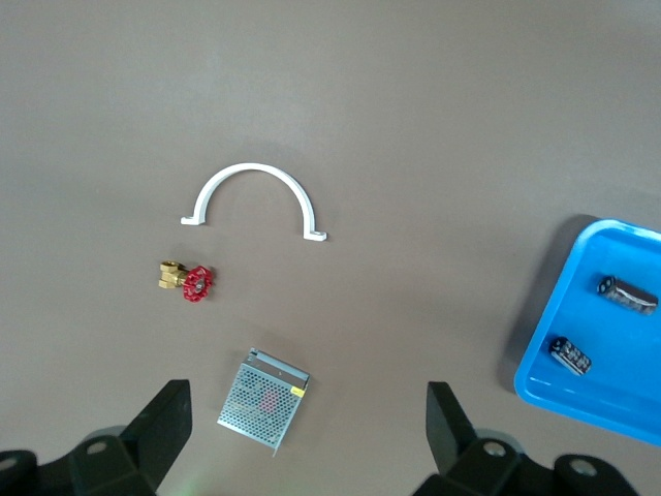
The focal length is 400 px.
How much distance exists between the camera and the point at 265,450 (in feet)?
2.082

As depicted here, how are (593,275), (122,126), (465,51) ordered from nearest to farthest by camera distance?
1. (465,51)
2. (593,275)
3. (122,126)

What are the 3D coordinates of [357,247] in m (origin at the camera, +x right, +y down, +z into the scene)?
(0.033, -0.007, 0.551)

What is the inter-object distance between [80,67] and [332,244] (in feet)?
1.383

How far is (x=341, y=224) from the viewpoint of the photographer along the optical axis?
54.8cm

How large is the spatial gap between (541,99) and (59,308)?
753mm

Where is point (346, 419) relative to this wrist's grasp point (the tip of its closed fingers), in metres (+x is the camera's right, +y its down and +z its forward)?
(0.030, 0.191, 0.443)

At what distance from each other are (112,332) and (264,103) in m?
0.422

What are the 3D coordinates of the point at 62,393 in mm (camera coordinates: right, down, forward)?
(-449, 233, 655)

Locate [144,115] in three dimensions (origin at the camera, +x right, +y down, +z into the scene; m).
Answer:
(-0.261, -0.189, 0.547)

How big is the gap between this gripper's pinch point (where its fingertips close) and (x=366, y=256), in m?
0.396

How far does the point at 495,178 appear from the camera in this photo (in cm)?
51.3

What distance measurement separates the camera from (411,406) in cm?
59.1

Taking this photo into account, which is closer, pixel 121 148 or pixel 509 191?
pixel 509 191

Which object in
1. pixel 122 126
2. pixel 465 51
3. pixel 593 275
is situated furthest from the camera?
pixel 122 126

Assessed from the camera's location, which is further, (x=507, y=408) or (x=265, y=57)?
(x=507, y=408)

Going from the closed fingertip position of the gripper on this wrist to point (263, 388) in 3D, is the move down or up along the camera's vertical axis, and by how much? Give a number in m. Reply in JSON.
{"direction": "down", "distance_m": 0.132}

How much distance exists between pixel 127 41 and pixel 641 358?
31.91 inches

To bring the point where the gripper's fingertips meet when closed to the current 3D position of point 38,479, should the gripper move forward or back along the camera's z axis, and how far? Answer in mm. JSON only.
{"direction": "back", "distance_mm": 66}

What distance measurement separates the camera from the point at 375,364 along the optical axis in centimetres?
58.4

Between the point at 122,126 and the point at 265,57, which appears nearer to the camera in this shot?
the point at 265,57

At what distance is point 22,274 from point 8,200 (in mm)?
114

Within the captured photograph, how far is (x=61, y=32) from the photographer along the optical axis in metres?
0.536

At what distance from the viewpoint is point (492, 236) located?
528 millimetres

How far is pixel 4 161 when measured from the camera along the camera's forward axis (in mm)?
583

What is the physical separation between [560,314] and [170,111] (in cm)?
59.5

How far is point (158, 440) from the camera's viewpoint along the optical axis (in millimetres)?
123
